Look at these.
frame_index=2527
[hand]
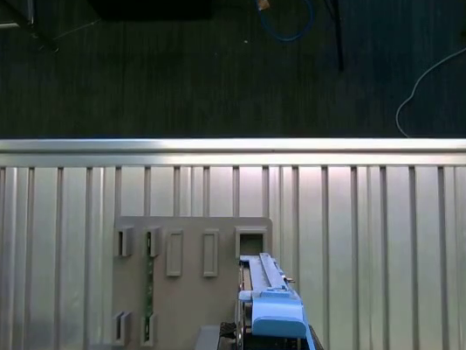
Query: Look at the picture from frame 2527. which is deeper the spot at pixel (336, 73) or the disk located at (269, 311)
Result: The spot at pixel (336, 73)
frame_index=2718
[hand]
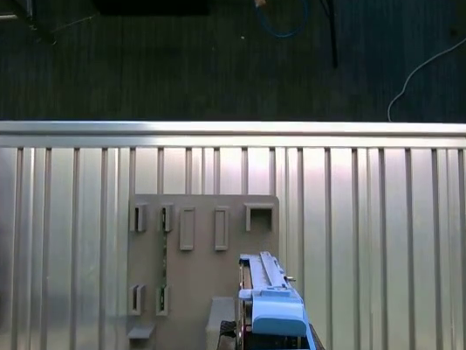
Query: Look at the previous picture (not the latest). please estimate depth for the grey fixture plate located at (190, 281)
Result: 0.444 m
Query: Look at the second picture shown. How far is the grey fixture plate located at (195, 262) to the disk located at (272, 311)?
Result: 0.370 m
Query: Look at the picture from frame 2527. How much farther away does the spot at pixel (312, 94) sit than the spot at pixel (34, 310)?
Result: 0.850 m
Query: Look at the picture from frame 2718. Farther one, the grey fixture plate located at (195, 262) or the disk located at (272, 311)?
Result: The grey fixture plate
